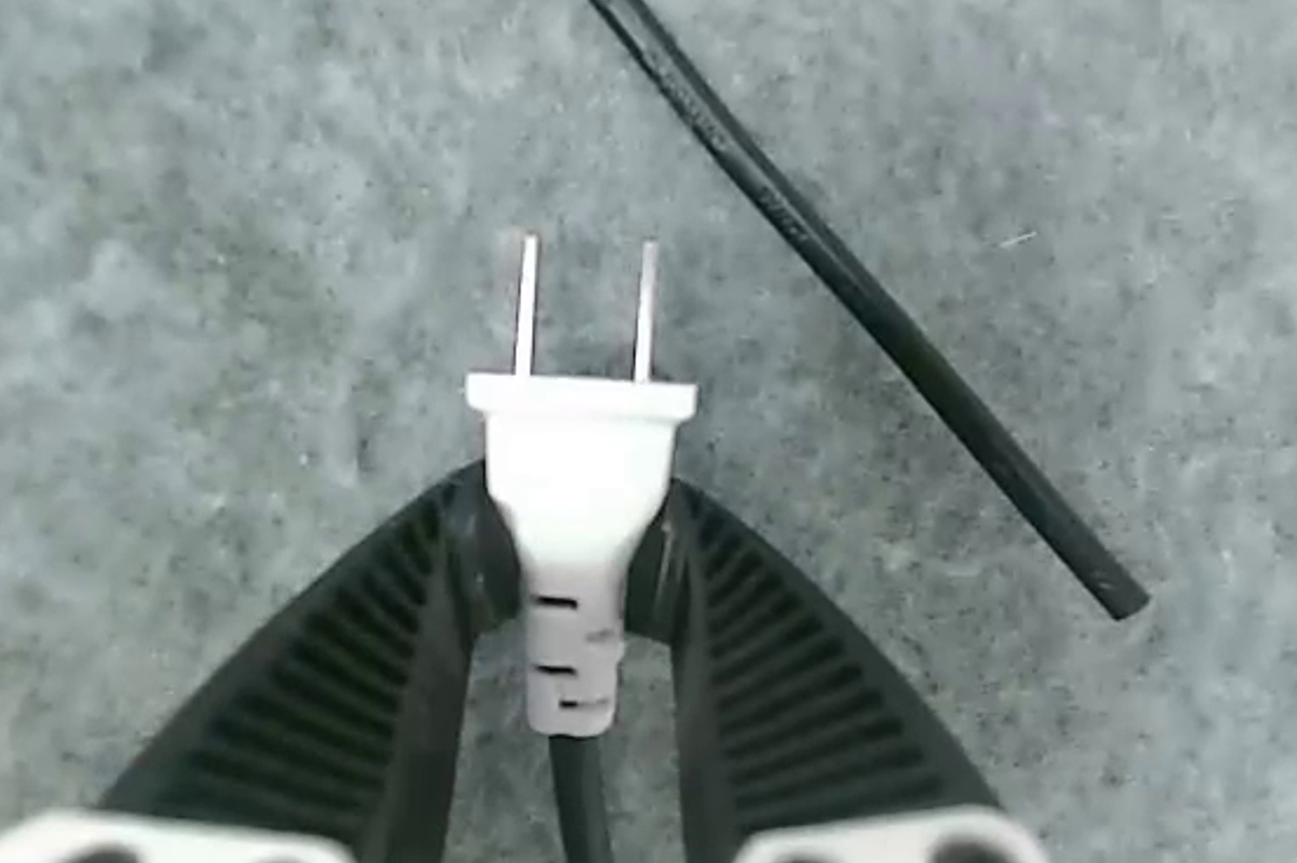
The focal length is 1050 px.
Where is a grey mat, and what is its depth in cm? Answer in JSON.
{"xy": [1094, 57], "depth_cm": 15.8}
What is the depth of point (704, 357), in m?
0.141
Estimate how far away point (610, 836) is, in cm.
13.8
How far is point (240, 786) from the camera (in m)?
0.078
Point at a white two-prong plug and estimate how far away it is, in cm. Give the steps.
Location: (580, 465)
Opposite edges: (493, 500), (673, 465)
Apparent span = √((673 − 493)² + (500 − 465)²) = 183 px
Physical span ≈ 2.0 cm
Depth = focal length × physical span ÷ apparent span = 1050 × 2.0 ÷ 183 = 11.5 cm
